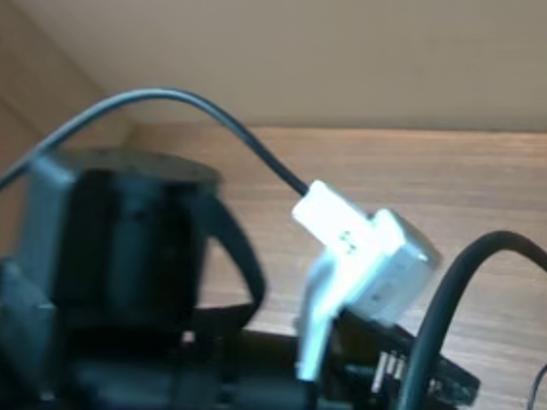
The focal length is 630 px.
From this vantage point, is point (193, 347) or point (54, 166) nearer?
point (54, 166)

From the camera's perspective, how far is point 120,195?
0.796 feet

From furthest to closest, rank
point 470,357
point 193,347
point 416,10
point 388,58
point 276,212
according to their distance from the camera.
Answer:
point 276,212
point 388,58
point 416,10
point 470,357
point 193,347

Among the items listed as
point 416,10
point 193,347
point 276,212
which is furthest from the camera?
point 276,212

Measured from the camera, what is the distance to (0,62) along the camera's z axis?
0.90 metres

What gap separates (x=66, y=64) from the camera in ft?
3.17

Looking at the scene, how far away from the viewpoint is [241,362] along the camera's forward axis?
10.27 inches

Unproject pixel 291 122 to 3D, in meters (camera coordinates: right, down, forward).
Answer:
(0.028, -0.109, 0.840)

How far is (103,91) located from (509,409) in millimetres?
777

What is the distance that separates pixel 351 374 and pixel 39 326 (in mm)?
117

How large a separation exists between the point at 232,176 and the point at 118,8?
0.788 ft

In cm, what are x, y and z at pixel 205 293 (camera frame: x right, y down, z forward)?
(-7.4, 10.2, 74.0)

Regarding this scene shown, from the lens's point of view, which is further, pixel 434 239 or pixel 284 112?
pixel 284 112

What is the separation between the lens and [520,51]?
1.778ft

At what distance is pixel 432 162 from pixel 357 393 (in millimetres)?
451

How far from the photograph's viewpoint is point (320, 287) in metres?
0.26

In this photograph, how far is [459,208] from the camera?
60.6 cm

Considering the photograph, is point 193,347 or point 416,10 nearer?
point 193,347

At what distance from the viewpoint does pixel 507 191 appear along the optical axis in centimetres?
58.6

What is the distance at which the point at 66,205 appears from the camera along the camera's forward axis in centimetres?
23.3

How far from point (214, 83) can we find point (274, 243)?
24.6cm

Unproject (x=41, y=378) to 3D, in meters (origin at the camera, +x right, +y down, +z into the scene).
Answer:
(-0.080, 0.061, 0.238)

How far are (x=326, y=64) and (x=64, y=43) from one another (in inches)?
16.86
